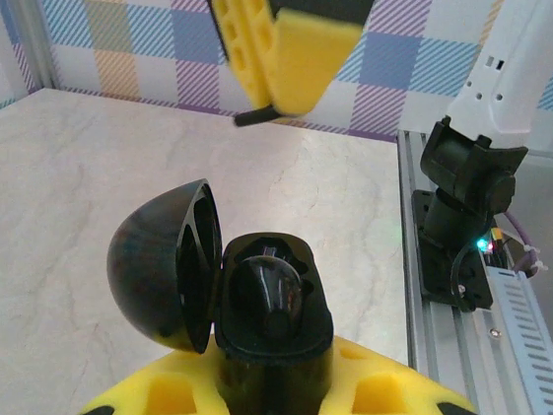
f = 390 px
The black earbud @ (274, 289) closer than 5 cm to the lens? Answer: No
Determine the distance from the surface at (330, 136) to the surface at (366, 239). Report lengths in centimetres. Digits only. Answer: 27.3
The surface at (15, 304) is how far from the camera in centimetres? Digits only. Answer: 35.7
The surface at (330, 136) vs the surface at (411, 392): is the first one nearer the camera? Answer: No
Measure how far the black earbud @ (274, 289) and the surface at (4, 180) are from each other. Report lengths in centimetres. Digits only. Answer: 58.5
